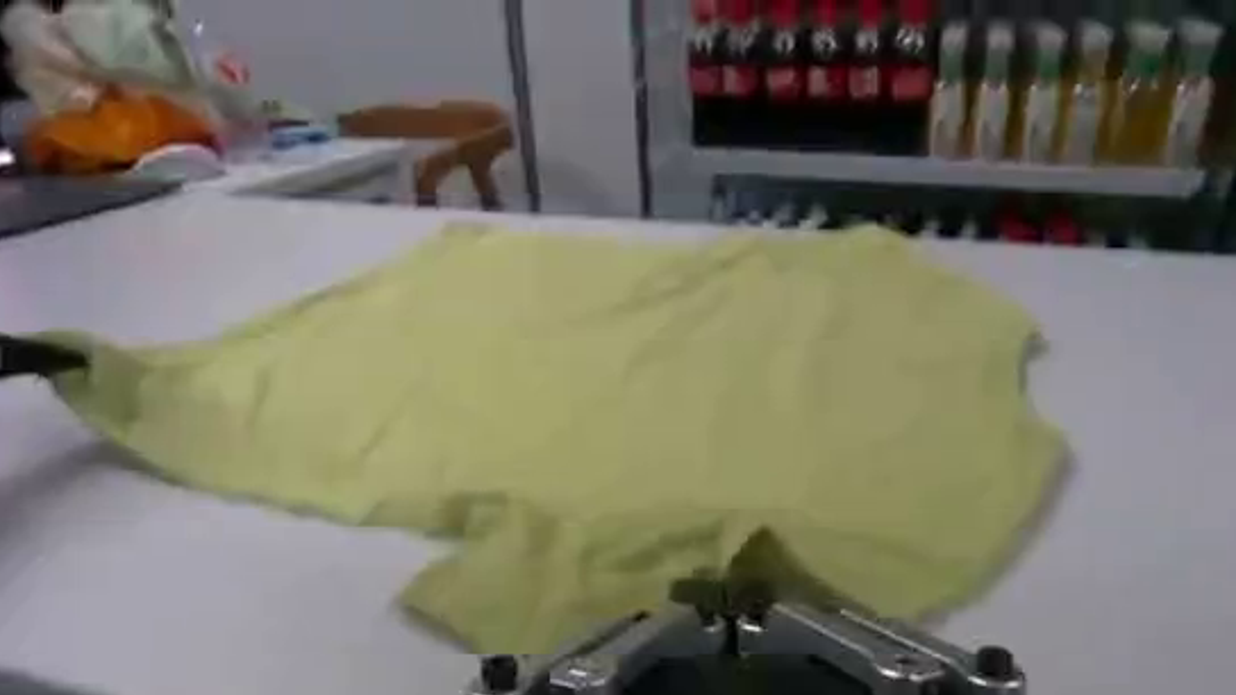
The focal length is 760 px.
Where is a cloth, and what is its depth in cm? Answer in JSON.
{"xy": [596, 405], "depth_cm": 41.2}
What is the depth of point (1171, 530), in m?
0.306
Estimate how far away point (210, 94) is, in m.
1.016
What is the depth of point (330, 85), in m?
2.269
